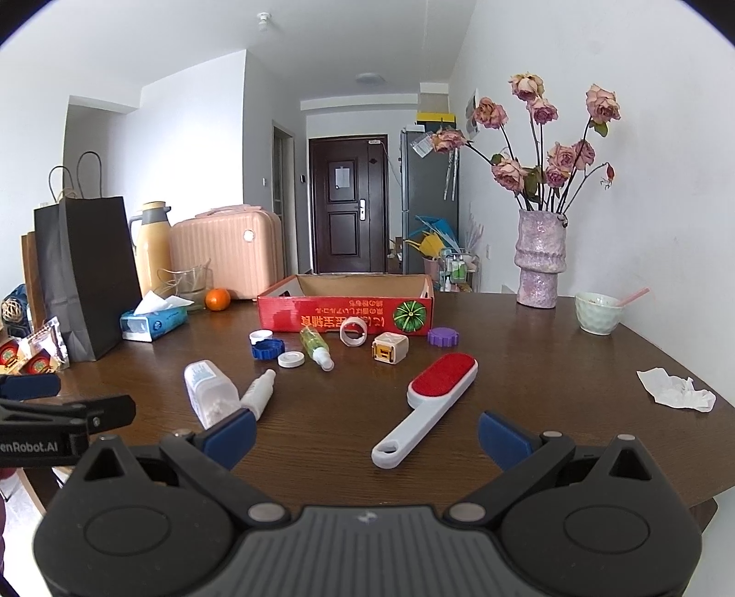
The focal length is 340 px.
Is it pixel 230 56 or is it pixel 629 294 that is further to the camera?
pixel 230 56

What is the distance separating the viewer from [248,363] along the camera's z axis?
1.688 ft

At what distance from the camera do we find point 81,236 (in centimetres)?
47.2

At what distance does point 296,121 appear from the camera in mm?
4044

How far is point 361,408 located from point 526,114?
1463mm

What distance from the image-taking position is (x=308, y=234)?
494.7 cm

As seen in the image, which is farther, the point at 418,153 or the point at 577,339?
the point at 418,153

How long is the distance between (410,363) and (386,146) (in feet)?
15.918

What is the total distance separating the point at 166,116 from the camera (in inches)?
99.32

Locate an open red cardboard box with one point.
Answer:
(345, 312)

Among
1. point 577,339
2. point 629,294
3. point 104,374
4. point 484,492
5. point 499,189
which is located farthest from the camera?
point 499,189

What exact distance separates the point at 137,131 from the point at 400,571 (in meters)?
4.185

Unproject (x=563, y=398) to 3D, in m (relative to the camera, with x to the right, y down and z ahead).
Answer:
(0.256, 0.087, 0.390)

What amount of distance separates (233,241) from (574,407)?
2.673ft

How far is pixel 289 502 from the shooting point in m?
0.256

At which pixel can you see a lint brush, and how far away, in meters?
[430, 402], 0.362 meters

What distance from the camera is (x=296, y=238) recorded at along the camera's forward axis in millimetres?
4330

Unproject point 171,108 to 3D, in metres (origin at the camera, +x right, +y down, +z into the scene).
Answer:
(-2.013, -2.282, 2.494)

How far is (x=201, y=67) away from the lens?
233.0 cm
